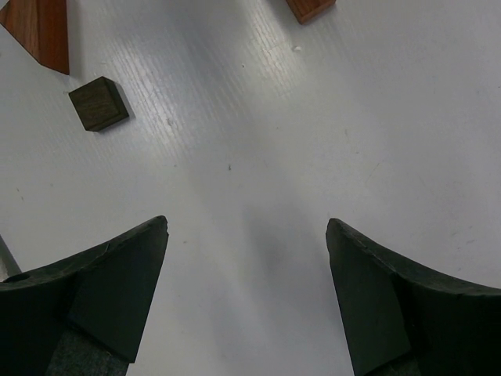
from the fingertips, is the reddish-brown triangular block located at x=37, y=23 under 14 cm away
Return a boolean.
false

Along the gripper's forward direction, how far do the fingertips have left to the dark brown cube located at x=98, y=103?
10.3 cm

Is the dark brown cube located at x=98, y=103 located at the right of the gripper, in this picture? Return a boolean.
false

